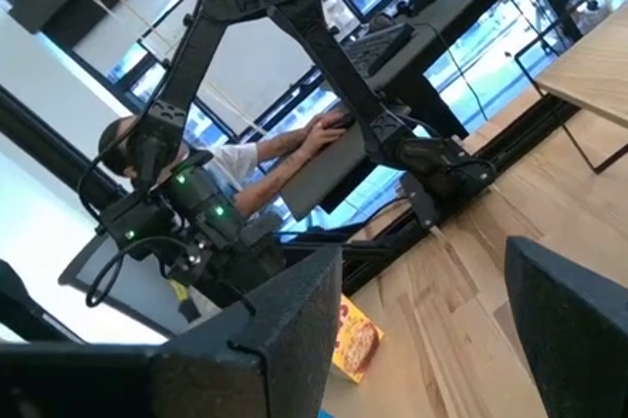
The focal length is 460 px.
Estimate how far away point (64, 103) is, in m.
3.129
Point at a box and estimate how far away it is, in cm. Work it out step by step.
Position in the image: (358, 339)
Opposite edges: (352, 381), (362, 314)
Apparent size = √((362 − 352)² + (381 − 314)²) = 68 px
Actual size ≈ 8.1 cm
Distance from the camera = focal length × actual size / apparent size = 460 × 8.1 / 68 = 54.8 cm
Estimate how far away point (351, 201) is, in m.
1.021
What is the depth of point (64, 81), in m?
3.162
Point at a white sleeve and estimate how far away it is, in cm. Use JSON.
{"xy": [235, 155], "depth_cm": 157.0}
